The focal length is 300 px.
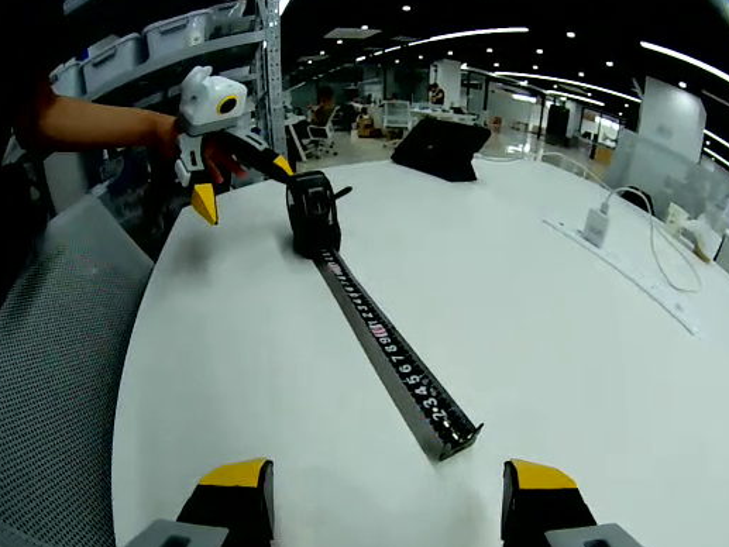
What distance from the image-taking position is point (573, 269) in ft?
0.972

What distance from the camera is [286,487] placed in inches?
5.05

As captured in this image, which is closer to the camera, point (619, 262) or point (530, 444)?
point (530, 444)

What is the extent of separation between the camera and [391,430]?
0.157 metres

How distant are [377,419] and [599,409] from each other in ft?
0.533

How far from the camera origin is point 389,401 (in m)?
0.175

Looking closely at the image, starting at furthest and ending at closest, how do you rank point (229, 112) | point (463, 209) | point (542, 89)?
point (542, 89) → point (463, 209) → point (229, 112)

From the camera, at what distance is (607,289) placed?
0.867 feet

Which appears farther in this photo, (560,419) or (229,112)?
(229,112)

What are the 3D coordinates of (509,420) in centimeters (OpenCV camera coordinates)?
(9.1, 9.0, 15.4)

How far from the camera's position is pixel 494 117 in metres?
4.681

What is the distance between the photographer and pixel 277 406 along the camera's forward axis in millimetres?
174

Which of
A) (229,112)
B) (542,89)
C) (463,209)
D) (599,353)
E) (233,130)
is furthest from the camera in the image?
(542,89)

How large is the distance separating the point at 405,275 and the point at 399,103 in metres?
5.441

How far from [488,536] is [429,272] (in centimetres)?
23.6

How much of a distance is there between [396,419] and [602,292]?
279mm

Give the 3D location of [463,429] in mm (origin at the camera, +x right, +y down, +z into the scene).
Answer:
(52, 83, 138)

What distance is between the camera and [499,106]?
468.9cm

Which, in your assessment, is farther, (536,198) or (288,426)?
(536,198)

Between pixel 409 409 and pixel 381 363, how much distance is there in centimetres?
4.1

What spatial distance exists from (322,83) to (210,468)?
645.8cm

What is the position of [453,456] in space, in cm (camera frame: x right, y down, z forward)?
(4.9, 10.0, 13.8)

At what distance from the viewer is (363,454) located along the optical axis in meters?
0.145
